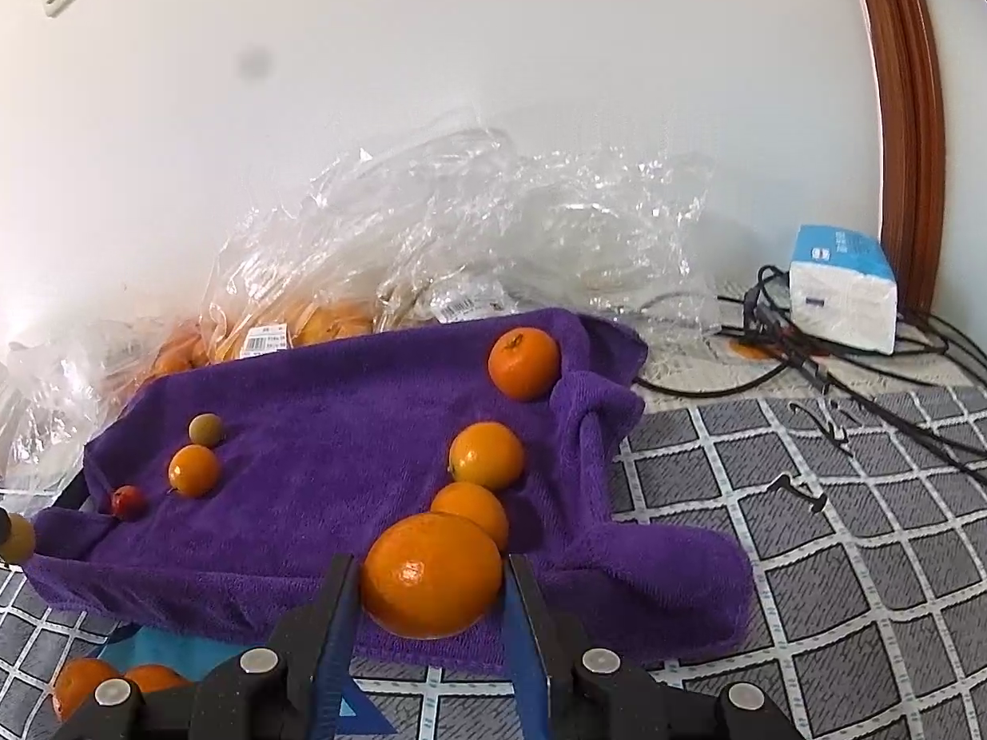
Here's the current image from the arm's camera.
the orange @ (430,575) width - 3.2 cm
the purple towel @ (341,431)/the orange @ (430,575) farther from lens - the purple towel
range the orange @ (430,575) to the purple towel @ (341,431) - 20.8 cm
